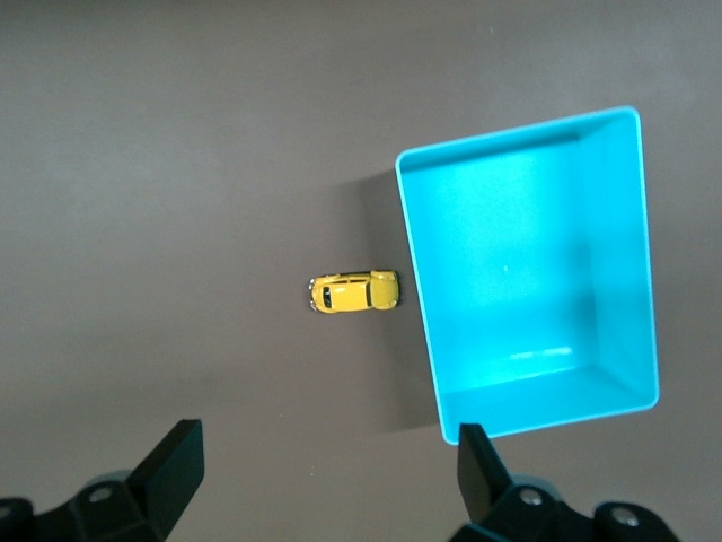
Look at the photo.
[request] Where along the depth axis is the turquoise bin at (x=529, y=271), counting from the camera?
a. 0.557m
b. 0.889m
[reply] a.
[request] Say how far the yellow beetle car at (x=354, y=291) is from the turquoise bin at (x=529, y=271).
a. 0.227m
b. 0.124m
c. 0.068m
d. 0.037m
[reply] a.
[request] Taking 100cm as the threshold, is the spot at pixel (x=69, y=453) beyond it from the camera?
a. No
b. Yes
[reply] a.
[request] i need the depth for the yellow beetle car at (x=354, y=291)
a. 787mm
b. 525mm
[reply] b.
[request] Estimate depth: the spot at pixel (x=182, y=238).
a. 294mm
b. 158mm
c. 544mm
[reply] c.
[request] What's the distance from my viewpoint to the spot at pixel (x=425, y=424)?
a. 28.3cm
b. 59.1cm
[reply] b.
